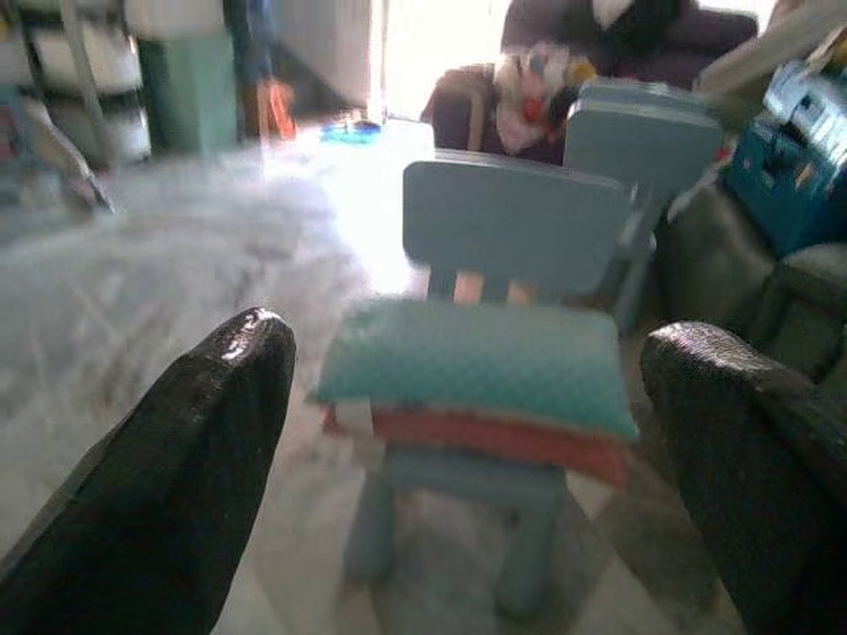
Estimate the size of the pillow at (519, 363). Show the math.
Physical span ≈ 41.3 cm
Edges: (333, 342), (622, 376)
Span in pixels = sqrt((622 - 333)^2 + (376 - 342)^2) = 291 px
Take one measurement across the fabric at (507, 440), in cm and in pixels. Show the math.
Physical span ≈ 36.0 cm
Edges: (372, 414), (625, 463)
Span in pixels = sqrt((625 - 372)^2 + (463 - 414)^2) = 258 px
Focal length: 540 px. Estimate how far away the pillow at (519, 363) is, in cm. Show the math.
Distance from the camera = focal length * physical span / span in pixels = 540 * 41.3 / 291 = 76.6 cm
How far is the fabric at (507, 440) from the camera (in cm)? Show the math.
Distance from the camera = focal length * physical span / span in pixels = 540 * 36.0 / 258 = 75.3 cm
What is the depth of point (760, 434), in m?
0.071
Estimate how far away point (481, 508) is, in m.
1.073
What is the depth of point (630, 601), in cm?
93.8
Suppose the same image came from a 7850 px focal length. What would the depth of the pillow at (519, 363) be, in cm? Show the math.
Distance from the camera = focal length * physical span / span in pixels = 7850 * 41.3 / 291 = 1114.1 cm
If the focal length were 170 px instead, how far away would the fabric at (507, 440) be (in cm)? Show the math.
Distance from the camera = focal length * physical span / span in pixels = 170 * 36.0 / 258 = 23.7 cm
